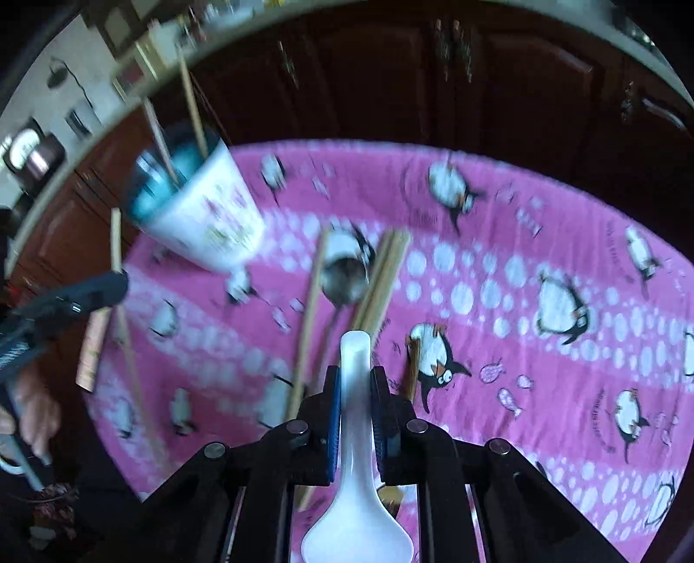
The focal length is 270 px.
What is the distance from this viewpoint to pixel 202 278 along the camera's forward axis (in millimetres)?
269

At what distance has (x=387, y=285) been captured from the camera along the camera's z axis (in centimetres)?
20.6

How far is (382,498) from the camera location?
142mm

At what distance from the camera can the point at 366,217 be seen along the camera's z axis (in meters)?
0.23

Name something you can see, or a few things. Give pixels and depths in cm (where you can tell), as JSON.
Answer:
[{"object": "pink cloth", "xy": [541, 269], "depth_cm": 16.7}, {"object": "white ceramic spoon", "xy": [356, 489]}]

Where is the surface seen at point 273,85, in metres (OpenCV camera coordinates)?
(-0.217, -0.633, 0.541)

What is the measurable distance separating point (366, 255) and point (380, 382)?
0.14 metres

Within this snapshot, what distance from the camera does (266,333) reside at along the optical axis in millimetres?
217

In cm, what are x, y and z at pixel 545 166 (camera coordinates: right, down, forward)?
(49.4, -35.7, 46.9)

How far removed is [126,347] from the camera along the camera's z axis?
0.25m

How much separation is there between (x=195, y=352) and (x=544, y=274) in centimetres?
31.3

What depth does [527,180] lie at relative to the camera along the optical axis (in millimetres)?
167

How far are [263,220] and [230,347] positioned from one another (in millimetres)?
144

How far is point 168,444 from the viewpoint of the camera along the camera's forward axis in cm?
18.7

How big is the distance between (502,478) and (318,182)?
0.27m

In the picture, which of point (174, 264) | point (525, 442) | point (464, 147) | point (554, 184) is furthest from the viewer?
point (464, 147)

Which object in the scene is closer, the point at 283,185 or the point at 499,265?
the point at 499,265

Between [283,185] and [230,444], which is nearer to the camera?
[230,444]
